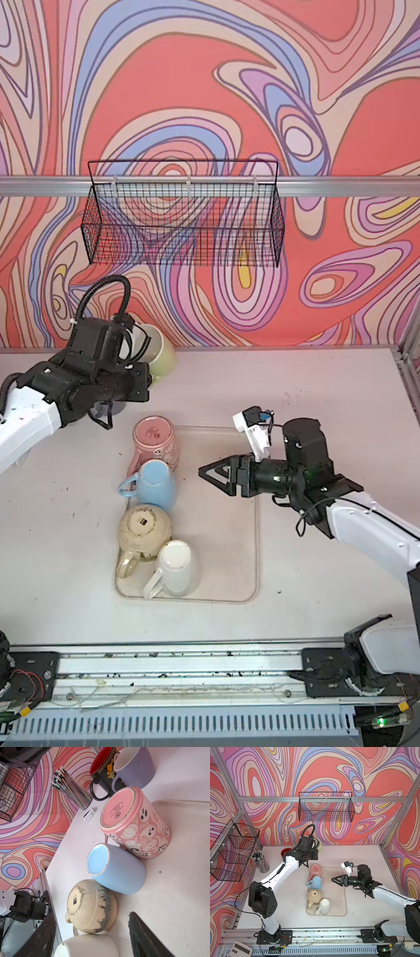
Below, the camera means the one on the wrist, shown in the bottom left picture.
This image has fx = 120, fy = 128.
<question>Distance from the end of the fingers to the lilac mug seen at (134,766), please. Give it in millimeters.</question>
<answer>340 millimeters</answer>
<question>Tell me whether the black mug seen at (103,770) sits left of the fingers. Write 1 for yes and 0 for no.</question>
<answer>0</answer>
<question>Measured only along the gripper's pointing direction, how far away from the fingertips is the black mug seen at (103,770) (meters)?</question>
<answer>0.363 meters</answer>
